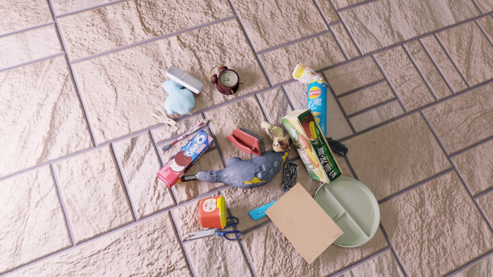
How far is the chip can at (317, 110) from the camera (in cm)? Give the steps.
Opposite edges: (324, 81), (323, 133)
Physical size parallel to the image plane ≈ 18.5 cm
Apparent size = √((324 - 323)² + (133 - 81)²) = 52 px
Focal length ≈ 350 px
Distance from the camera = focal length · physical size / apparent size = 350 · 18.5 / 52 = 124.5 cm
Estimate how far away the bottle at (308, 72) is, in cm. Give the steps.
Opposite edges: (295, 67), (322, 80)
Physical size parallel to the image plane ≈ 11.1 cm
Apparent size = √((322 - 295)² + (80 - 67)²) = 30 px
Distance from the camera = focal length · physical size / apparent size = 350 · 11.1 / 30 = 129.5 cm
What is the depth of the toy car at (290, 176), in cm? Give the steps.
Opposite edges: (289, 161), (286, 192)
Physical size parallel to the image plane ≈ 10.3 cm
Apparent size = √((289 - 286)² + (192 - 161)²) = 31 px
Distance from the camera = focal length · physical size / apparent size = 350 · 10.3 / 31 = 116.3 cm
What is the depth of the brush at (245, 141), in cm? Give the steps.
Opposite edges: (231, 133), (265, 151)
Physical size parallel to the image plane ≈ 12.2 cm
Apparent size = √((265 - 231)² + (151 - 133)²) = 38 px
Distance from the camera = focal length · physical size / apparent size = 350 · 12.2 / 38 = 112.4 cm
